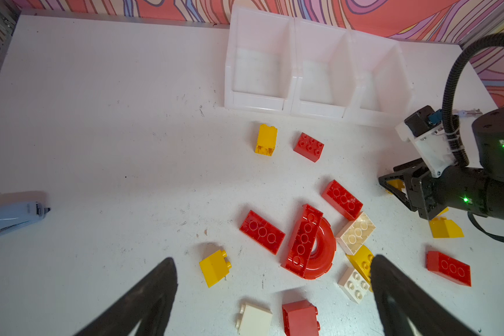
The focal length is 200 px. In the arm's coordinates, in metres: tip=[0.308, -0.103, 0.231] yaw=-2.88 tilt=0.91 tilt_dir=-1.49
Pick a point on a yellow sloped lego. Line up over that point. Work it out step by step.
Yellow sloped lego: pixel (216, 267)
Where the gripper would land: (238, 258)
Gap right in the image: about -0.030 m
Gap up in the image: about -0.009 m
Image right, in the arm's axes = (cos(yaw), sin(yaw)) = (cos(-2.88), sin(-2.88)) = (-0.966, -0.259)
Image up, in the arm's axes = (-sin(yaw), cos(yaw)) = (0.259, -0.966)
Move = gap right * image right + gap up * image up = -0.030 * (-0.966, -0.259) + (-0.009) * (0.259, -0.966) = (0.027, 0.016) m
Goal = tip + move = (0.308, -0.103) + (0.027, 0.016) = (0.335, -0.087) m
Distance to move = sqrt(0.027^2 + 0.016^2) = 0.031 m
Lined up before moving (within 0.02 m)? 0.031 >= 0.02, so no
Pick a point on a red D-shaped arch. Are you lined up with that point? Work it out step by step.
Red D-shaped arch: pixel (310, 244)
Where the gripper would land: (238, 258)
Gap right in the image: about 0.107 m
Gap up in the image: about 0.018 m
Image right, in the arm's axes = (cos(yaw), sin(yaw)) = (cos(-2.88), sin(-2.88)) = (-0.966, -0.259)
Image up, in the arm's axes = (-sin(yaw), cos(yaw)) = (0.259, -0.966)
Move = gap right * image right + gap up * image up = 0.107 * (-0.966, -0.259) + 0.018 * (0.259, -0.966) = (-0.099, -0.045) m
Goal = tip + move = (0.308, -0.103) + (-0.099, -0.045) = (0.209, -0.148) m
Distance to move = sqrt((-0.099)^2 + (-0.045)^2) = 0.109 m
Lined up (within 0.02 m)? 0.109 >= 0.02, so no
